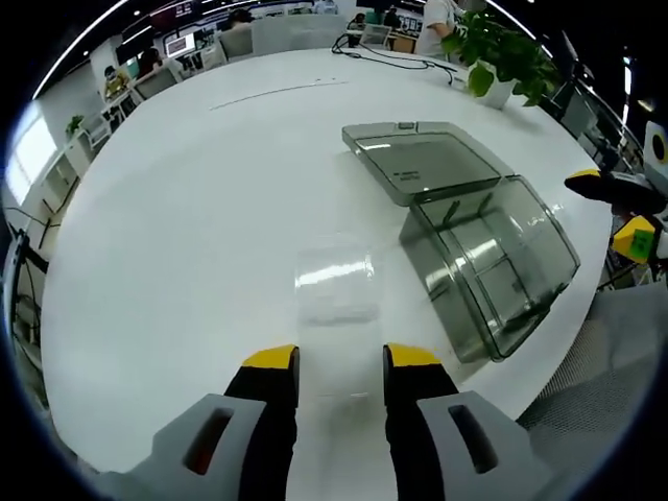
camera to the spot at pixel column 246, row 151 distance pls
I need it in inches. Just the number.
9.0

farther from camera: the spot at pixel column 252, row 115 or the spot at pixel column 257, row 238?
spot at pixel column 252, row 115

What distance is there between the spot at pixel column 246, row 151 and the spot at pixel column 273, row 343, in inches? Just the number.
8.4

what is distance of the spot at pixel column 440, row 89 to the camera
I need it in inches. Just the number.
16.4

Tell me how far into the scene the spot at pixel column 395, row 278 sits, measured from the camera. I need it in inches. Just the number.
6.1

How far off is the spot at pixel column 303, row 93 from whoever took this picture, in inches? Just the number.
12.8

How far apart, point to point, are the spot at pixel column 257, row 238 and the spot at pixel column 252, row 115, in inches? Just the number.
9.5

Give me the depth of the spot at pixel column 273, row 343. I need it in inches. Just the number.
5.1

